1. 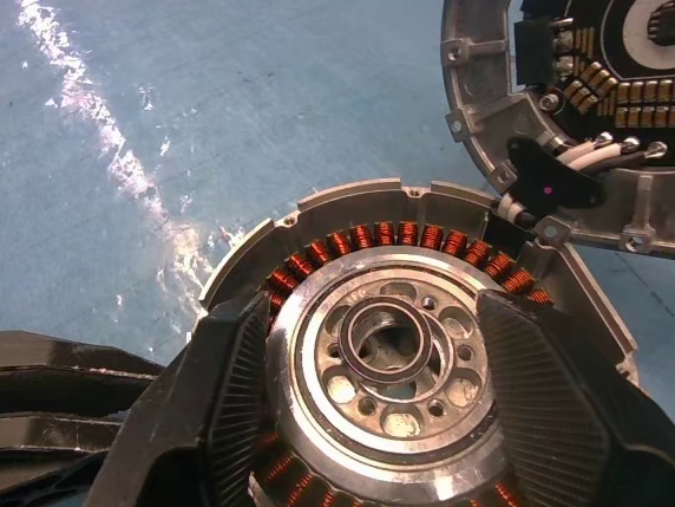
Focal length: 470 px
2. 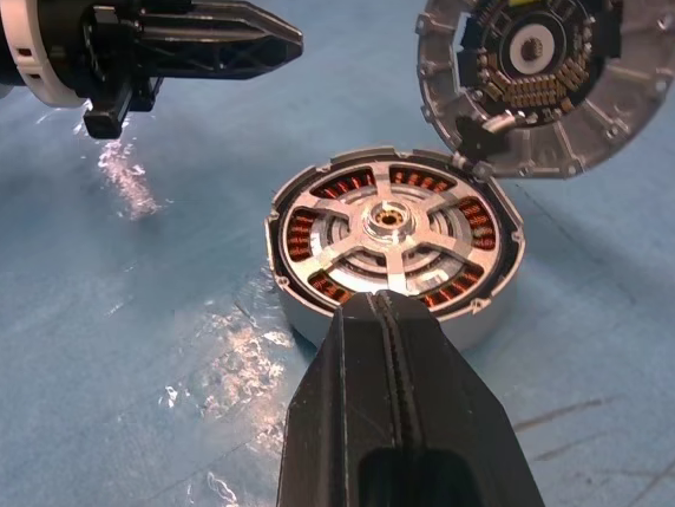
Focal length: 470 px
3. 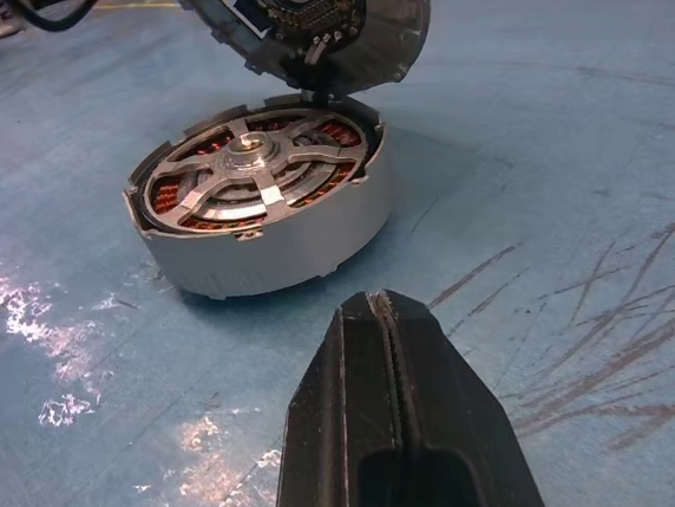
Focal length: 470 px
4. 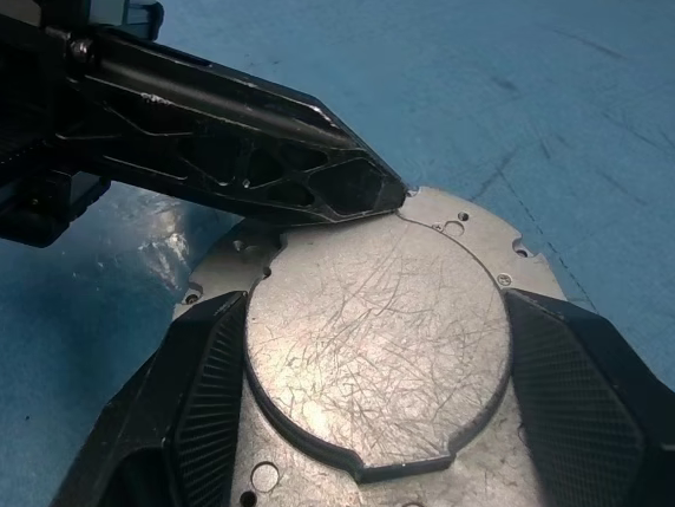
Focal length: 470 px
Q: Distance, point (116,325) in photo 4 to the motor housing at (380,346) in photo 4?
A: about 0.082m
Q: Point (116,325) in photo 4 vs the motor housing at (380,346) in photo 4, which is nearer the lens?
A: the motor housing at (380,346) in photo 4
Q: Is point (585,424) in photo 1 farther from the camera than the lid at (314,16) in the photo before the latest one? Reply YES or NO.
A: NO
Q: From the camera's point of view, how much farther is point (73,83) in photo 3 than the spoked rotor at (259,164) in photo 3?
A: about 0.279m
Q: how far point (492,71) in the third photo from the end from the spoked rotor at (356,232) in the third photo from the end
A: about 0.081m
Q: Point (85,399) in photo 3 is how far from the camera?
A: about 0.136m
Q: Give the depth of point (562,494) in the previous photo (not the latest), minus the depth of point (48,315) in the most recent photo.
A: -0.036m
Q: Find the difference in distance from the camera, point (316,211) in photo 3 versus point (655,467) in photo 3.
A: about 0.042m
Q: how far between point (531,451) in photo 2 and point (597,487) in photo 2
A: about 0.020m
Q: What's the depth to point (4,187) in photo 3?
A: about 0.276m
